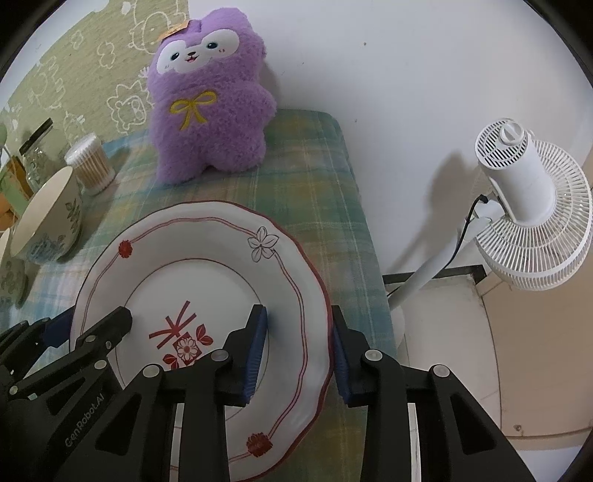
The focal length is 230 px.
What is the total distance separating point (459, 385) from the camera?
54 millimetres

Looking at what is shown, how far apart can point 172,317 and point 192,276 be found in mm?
31

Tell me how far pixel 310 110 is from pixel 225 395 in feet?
1.13

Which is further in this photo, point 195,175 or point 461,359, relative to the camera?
point 461,359

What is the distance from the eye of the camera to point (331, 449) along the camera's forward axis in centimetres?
9.4

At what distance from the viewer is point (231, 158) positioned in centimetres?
19.5

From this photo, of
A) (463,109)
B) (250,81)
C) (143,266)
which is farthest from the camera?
(463,109)

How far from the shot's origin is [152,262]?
0.14m

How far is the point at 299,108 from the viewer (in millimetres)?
295

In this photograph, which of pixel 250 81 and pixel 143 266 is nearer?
pixel 143 266

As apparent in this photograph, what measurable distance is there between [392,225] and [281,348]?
534 mm

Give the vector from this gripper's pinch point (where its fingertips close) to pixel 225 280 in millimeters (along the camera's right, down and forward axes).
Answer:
(-46, -20, 13)

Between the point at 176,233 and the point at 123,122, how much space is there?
12.49 inches

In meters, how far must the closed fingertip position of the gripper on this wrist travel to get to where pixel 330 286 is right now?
0.03

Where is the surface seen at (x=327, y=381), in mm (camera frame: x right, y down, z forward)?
(14, 55, 88)

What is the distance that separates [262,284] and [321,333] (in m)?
0.05

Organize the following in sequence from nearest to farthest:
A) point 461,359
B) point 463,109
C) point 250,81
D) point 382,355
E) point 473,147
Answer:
point 382,355
point 250,81
point 463,109
point 473,147
point 461,359

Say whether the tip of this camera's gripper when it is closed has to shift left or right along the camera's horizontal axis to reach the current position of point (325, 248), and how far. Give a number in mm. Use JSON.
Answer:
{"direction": "right", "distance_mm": 21}

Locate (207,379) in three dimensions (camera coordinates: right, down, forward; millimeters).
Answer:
(-29, 42, 64)

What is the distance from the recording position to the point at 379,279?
152 mm

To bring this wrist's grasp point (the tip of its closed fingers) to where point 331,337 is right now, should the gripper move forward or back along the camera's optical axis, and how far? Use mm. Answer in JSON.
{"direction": "back", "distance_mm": 32}

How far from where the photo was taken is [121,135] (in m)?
0.28

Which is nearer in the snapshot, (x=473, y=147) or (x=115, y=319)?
(x=115, y=319)

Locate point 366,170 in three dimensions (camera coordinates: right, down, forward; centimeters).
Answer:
(13.9, -16.1, 40.6)

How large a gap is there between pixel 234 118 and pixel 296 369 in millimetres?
197

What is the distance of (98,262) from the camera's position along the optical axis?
0.401ft

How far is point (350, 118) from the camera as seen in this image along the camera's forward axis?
31.0cm
